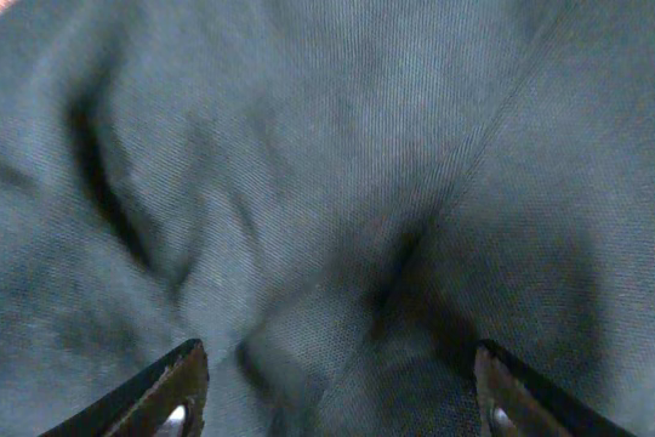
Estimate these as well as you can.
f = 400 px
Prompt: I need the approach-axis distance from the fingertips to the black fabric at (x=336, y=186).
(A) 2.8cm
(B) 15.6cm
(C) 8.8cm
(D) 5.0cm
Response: (A)

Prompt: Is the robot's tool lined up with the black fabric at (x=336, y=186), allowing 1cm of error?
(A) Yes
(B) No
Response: (B)

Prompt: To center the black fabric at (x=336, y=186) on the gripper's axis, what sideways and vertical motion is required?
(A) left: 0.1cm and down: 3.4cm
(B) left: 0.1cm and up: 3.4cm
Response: (B)

